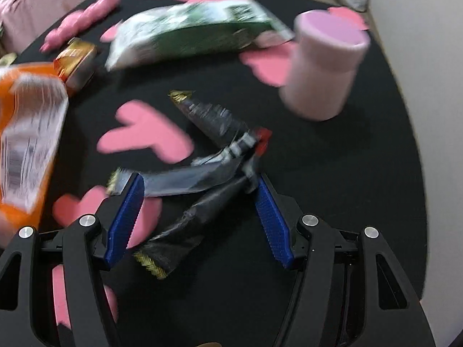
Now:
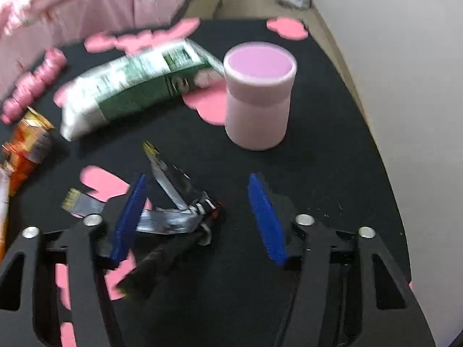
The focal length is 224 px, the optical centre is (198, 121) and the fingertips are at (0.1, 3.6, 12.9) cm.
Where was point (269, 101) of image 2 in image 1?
[336, 67]
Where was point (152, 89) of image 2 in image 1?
[212, 36]
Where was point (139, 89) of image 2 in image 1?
[200, 33]
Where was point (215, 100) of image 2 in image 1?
[273, 62]
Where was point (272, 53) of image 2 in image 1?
[344, 23]
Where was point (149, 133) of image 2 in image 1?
[198, 80]
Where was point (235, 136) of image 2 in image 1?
[291, 100]
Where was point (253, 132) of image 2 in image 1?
[310, 99]
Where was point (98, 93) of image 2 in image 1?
[154, 29]
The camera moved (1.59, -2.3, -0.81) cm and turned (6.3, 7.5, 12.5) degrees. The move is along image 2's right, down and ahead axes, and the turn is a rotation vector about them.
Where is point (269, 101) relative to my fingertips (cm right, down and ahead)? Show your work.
Same point in image 1: (336, 67)
Lens distortion: too large to triangulate
Estimated depth ≈ 13.4 cm
Right of the camera ≈ 4.4 cm
Down from the camera ≈ -1.3 cm
From the fingertips = (right, down, depth) − fingertips = (4.4, -1.3, 13.4) − (0.1, 3.6, 12.9) = (4.3, -4.9, 0.5) cm
Between the fingers? no
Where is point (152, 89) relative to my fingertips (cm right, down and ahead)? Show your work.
Same point in image 1: (212, 36)
Lens distortion: too large to triangulate
Estimated depth ≈ 20.5 cm
Right of the camera = (x − centre x) × depth / focal length = (152 − 198) × 20.5 / 224 = -4.2 cm
Down from the camera = (y − centre y) × depth / focal length = (89 − 121) × 20.5 / 224 = -2.9 cm
From the fingertips = (right, down, depth) − fingertips = (-4.2, -2.9, 20.5) − (0.1, 3.6, 12.9) = (-4.3, -6.5, 7.6) cm
Between the fingers? no
